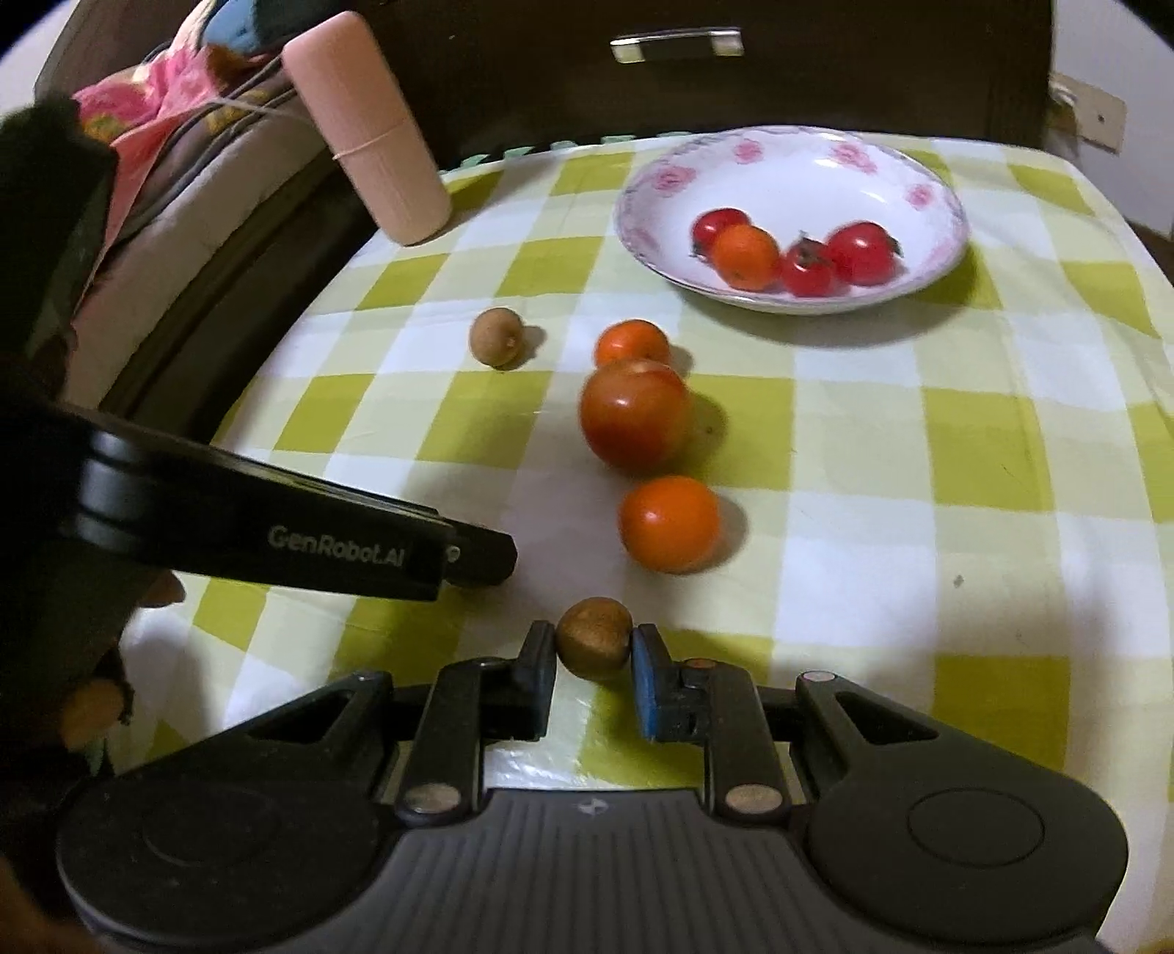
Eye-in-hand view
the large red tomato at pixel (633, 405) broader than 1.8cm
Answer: yes
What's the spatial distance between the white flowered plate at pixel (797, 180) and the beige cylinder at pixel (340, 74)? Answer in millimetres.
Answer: about 290mm
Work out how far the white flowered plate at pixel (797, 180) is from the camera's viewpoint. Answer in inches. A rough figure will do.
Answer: about 11in
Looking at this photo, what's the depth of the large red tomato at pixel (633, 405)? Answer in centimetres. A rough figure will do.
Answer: about 19cm
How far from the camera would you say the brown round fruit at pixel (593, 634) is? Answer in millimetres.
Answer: about 135mm
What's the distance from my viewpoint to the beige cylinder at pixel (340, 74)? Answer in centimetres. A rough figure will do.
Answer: about 23cm
